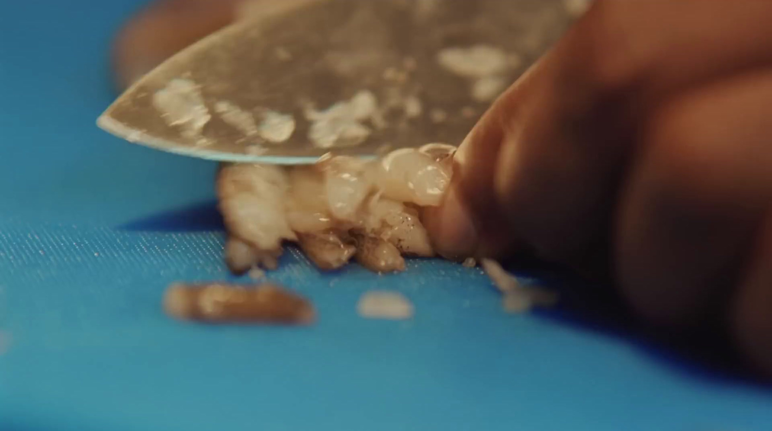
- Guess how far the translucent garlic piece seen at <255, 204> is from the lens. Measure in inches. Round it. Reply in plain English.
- Seen from the camera, the translucent garlic piece seen at <255, 204> lies at a depth of 7 inches.
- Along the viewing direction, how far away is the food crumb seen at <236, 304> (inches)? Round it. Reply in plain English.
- The food crumb seen at <236, 304> appears at a camera distance of 6 inches.
